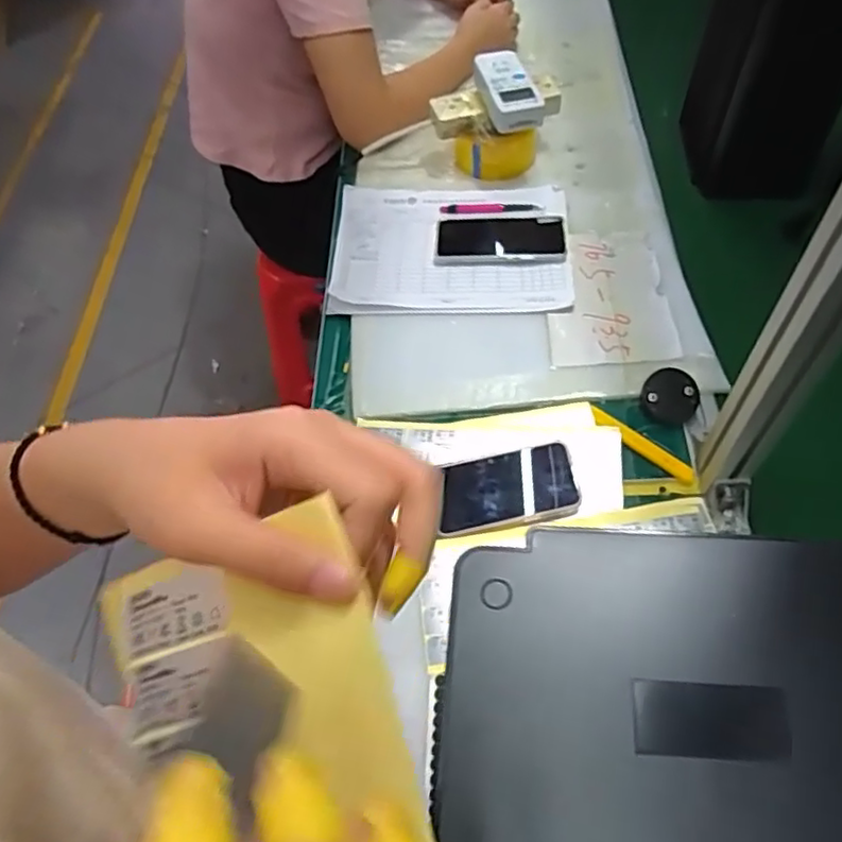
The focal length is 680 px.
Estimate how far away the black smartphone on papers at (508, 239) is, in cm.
85.1
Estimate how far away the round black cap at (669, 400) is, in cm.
72.0
